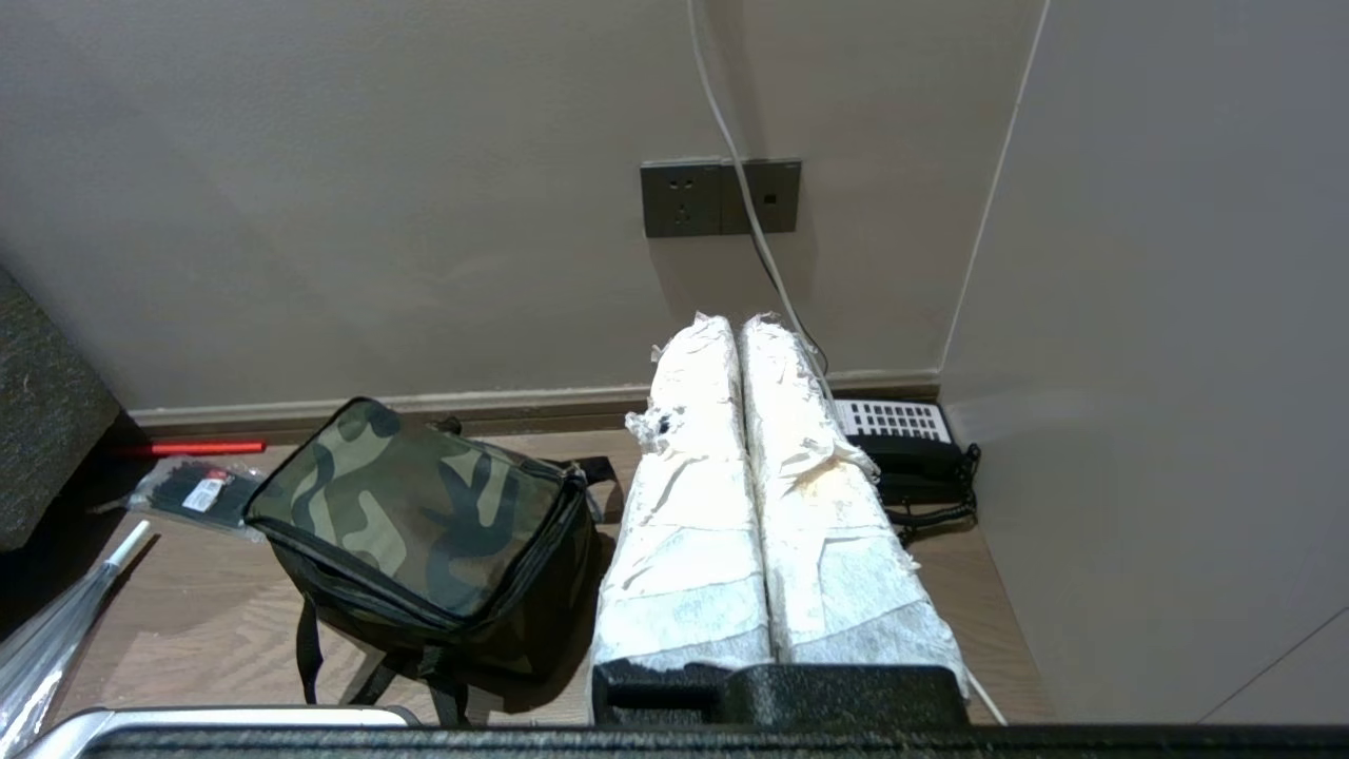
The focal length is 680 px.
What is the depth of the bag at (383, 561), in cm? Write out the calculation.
Physical size ≈ 32.9 cm
Edges: (262, 531), (575, 611)
Apparent size = sqrt((575 - 262)^2 + (611 - 531)^2) = 323 px
Distance = focal length * physical size / apparent size = 680 * 32.9 / 323 = 69.3 cm
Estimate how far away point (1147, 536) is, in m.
0.541
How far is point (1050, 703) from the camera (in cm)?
70.0
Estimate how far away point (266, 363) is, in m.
0.911
